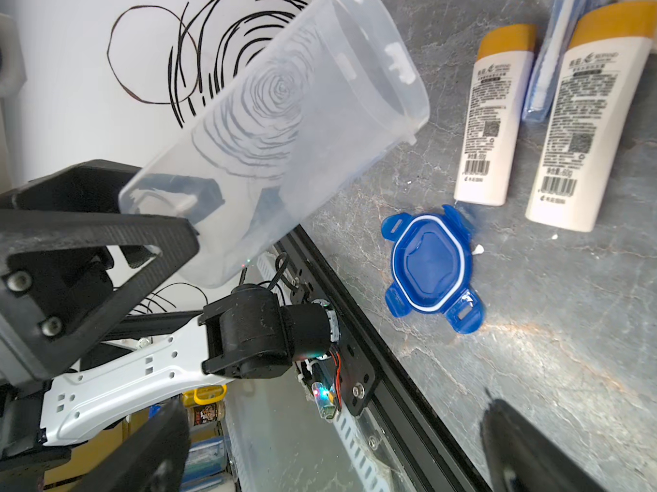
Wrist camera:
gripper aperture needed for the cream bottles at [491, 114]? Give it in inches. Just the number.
1.5

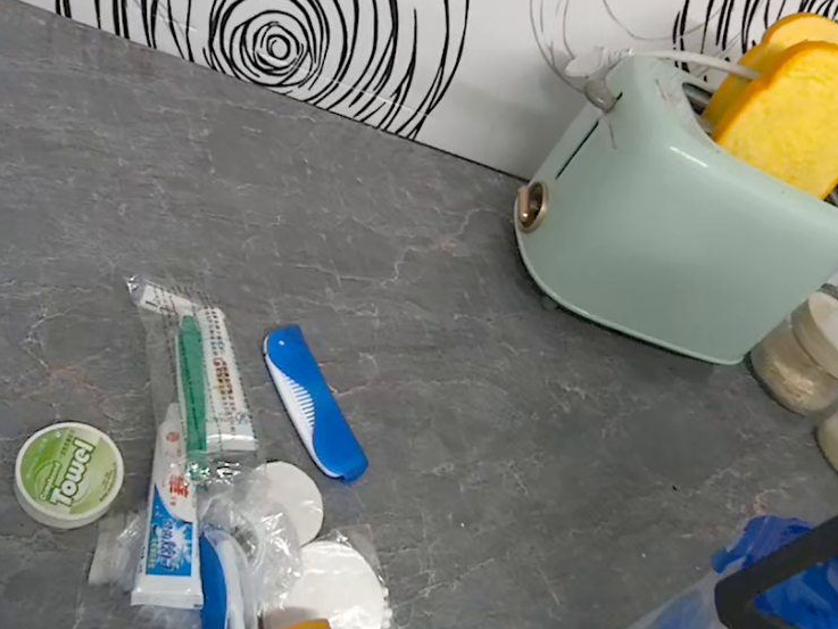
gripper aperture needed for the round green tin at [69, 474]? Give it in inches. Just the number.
1.9

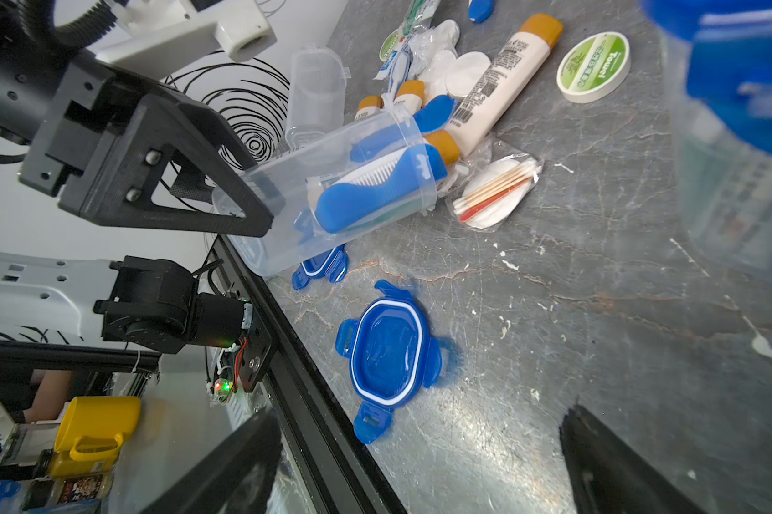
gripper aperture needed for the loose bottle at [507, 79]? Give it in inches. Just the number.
1.3

